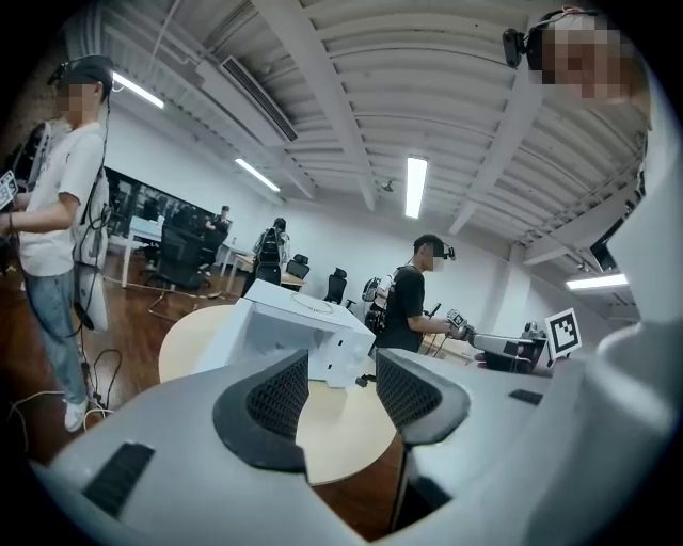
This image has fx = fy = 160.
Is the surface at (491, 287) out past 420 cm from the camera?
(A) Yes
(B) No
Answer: B
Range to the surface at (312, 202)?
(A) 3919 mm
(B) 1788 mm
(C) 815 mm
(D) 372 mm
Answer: A
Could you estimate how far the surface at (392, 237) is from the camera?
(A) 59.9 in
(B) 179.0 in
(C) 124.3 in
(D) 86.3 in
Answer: C
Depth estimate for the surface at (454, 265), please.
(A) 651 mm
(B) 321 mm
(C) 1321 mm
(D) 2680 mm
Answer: D
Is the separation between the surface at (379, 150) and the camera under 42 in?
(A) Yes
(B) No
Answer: B
